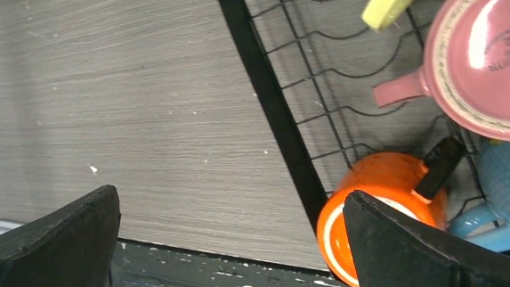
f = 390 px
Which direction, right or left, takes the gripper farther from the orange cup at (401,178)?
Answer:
Left
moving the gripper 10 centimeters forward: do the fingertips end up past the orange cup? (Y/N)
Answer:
Y
